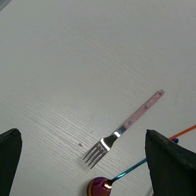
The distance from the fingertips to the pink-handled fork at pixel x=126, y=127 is 0.27 m.
